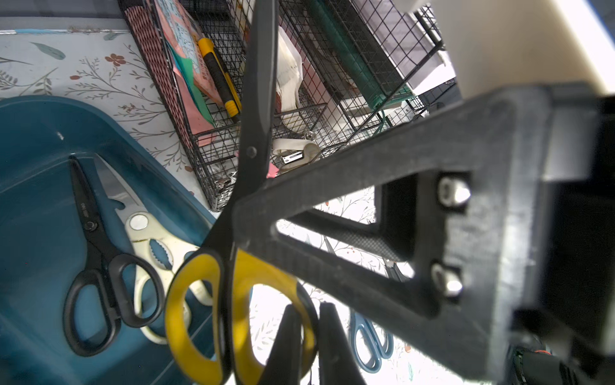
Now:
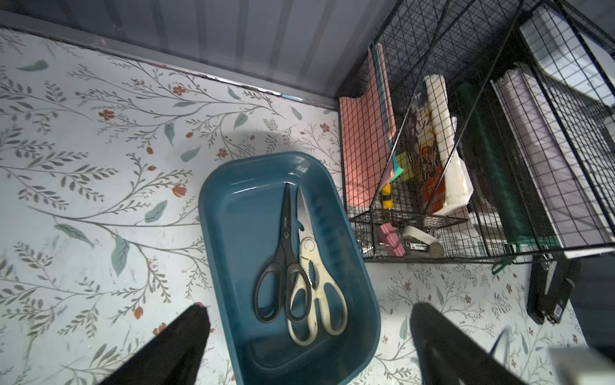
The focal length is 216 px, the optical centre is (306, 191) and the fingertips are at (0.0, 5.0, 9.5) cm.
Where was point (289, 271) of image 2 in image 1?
[113, 269]
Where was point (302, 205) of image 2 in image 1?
[110, 177]
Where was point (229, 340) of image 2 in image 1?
out of view
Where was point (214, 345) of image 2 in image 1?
out of view
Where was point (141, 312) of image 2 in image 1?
out of view
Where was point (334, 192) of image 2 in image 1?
[127, 140]
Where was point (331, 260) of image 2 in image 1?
[184, 223]
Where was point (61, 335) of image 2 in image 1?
out of view
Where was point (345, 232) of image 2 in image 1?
[171, 186]
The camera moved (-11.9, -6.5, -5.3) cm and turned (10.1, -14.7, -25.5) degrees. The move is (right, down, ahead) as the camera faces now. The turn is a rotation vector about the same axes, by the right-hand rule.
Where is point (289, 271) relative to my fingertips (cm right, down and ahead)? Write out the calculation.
Match in image 1: (113, 269)
Lens distortion: small
Corrected for the turn = (113, 269) rotated by (-10.1, 14.7, 25.5) degrees = (170, 225)
Shift in x = 170 - 289 = -119 px
Pixels from centre = 170 - 306 = -136 px
Depth = (focal length * move right - pixels from centre * move ahead) / shift = (216 * (-11.9) - (-136) * (-5.3)) / (-119) = (-2570.4 - 720.8) / (-119) = -3291.2 / (-119) = 27.7 cm
Right of the camera ≈ -2.2 cm
Down from the camera ≈ 9.5 cm
Offset = (right, down, depth) - fingertips = (-2.2, 9.5, 27.7) - (0.0, 5.0, 9.5) = (-2.2, 4.5, 18.2) cm
Between the fingers? no
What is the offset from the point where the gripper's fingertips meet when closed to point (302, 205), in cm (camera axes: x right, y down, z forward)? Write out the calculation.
Match in image 1: (110, 177)
Lens distortion: small
Corrected for the turn = (110, 177) rotated by (-10.1, 14.7, 25.5) degrees = (207, 156)
Shift in x = 207 - 302 = -95 px
Pixels from centre = 207 - 306 = -99 px
Depth = (focal length * move right - pixels from centre * move ahead) / shift = (216 * (-11.9) - (-99) * (-5.3)) / (-95) = (-2570.4 - 524.7) / (-95) = -3095.1 / (-95) = 32.6 cm
Right of the camera = (x - centre x) * depth / focal length = (302 - 306) * 32.6 / 216 = -0.6 cm
Down from the camera = (y - centre y) * depth / focal length = (205 - 191) * 32.6 / 216 = 2.1 cm
Offset = (right, down, depth) - fingertips = (-0.6, 2.1, 32.6) - (0.0, 5.0, 9.5) = (-0.6, -2.9, 23.1) cm
Between the fingers? no
